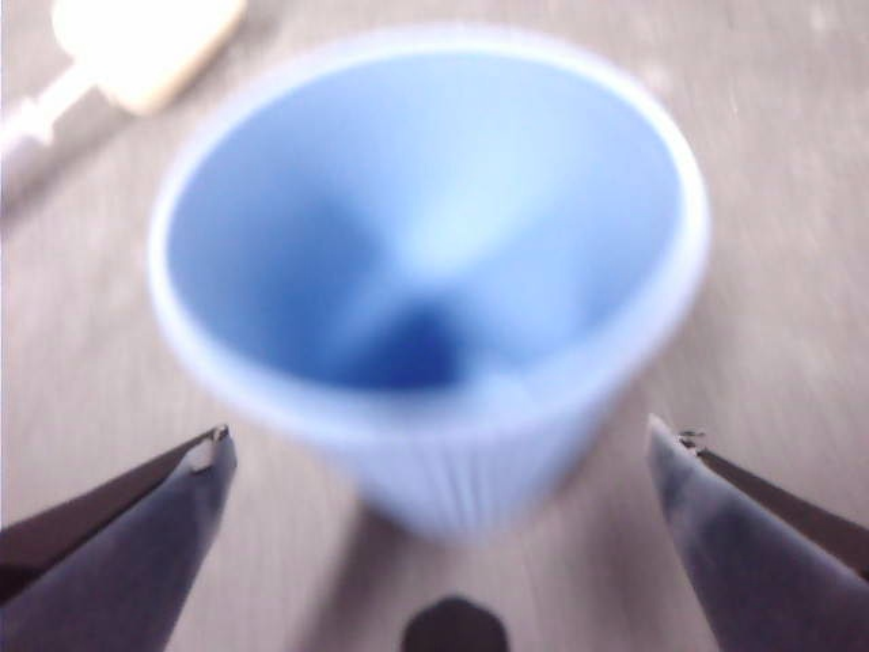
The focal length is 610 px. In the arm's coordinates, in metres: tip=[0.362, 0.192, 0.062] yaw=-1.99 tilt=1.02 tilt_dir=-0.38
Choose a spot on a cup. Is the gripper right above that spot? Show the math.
Cup: pixel (435, 272)
Where the gripper would land: (452, 512)
Gap right in the picture ≈ -0.002 m
Gap up in the picture ≈ 0.041 m
Picture right, in the arm's axes = (cos(yaw), sin(yaw)) = (cos(-1.99), sin(-1.99)) = (-0.407, -0.913)
Picture up, in the arm's axes = (-sin(yaw), cos(yaw)) = (0.913, -0.407)
Move = gap right × picture right + gap up × picture up = -0.002 × (-0.407, -0.913) + 0.041 × (0.913, -0.407) = (0.038, -0.015) m
Goal = tip + move = (0.362, 0.192) + (0.038, -0.015) = (0.400, 0.177) m
Distance to move = √(0.038² + (-0.015)²) = 0.041 m
Lined up (within 0.02 m)? 0.041 ≥ 0.02, so no
